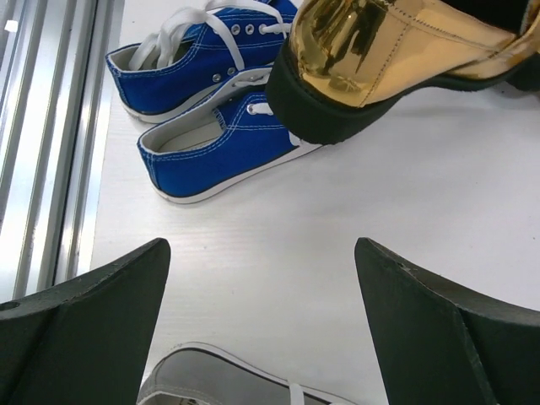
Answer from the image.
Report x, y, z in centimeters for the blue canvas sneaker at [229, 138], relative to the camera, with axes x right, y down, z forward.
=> -3.5, -5.7, 28.6
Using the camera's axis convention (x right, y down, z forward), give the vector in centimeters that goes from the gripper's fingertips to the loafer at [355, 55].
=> 4.8, -9.7, 2.0
